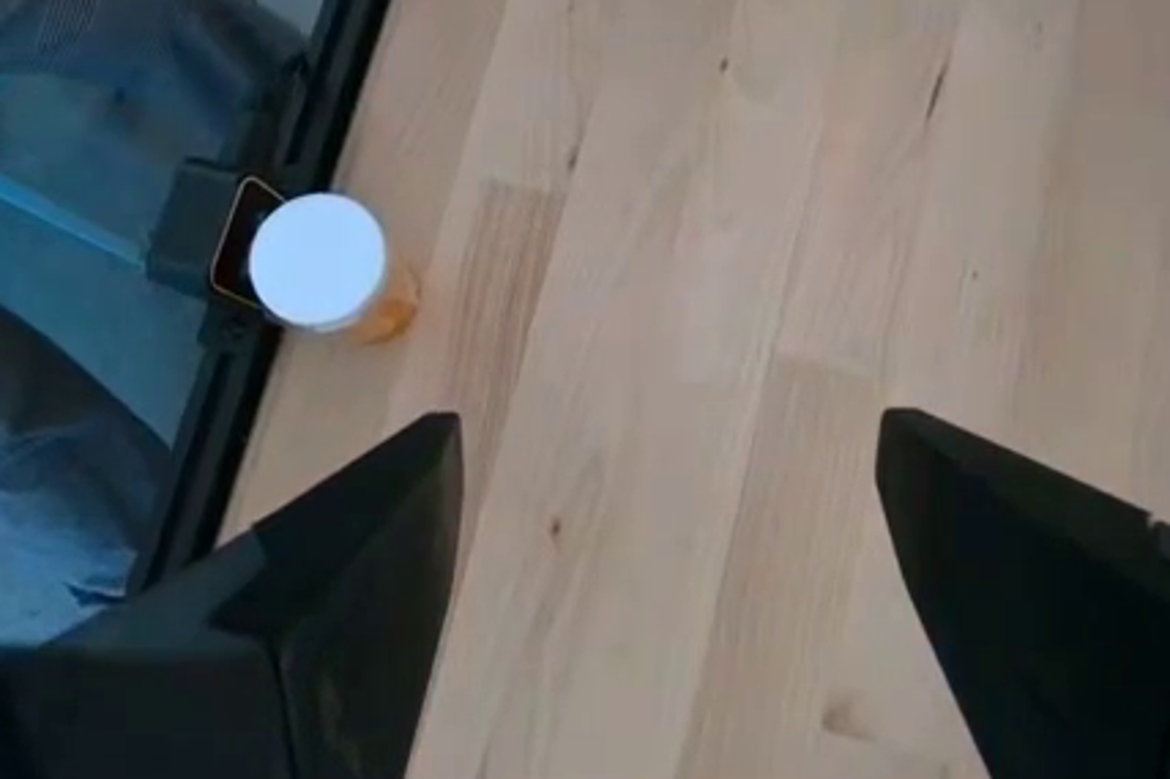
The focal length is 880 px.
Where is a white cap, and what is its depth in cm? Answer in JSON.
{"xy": [318, 252], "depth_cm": 29.3}
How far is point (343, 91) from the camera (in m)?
0.380
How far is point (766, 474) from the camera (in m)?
0.338
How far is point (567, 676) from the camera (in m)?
0.328
